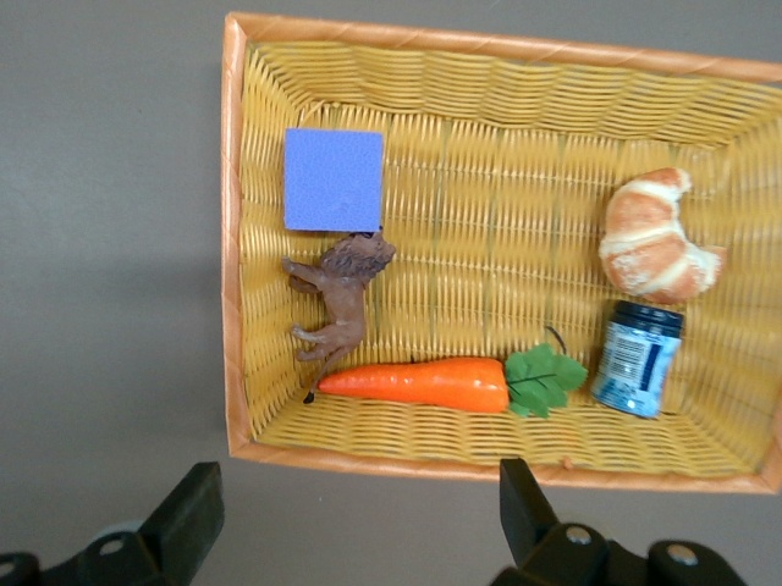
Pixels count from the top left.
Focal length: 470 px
Q1. What's the vertical misalignment between the gripper heading and the yellow tray @ <238, 243>, seen in the wrist cam? In centimeters, please.
A1. up 7.6 centimeters

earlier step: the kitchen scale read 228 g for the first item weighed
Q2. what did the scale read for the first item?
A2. 228 g

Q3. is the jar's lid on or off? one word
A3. on

Q4. If we only count the gripper's forward direction, how far is the yellow tray @ <238, 243> from the fingertips? In centimeters, please.
A4. around 14.7 centimeters

Q5. Is the croissant @ <655, 238> beyond where the jaws end up after a 9 centimeters advance along their pointing direction? Reply YES or NO.
A5. YES

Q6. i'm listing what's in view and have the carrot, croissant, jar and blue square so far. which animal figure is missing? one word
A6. lion

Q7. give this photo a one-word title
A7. basket

Q8. How far is the purple block @ <331, 178> displaced vertically from the end effector's aim, in the end effector frame? In centimeters, please.
A8. up 11.6 centimeters

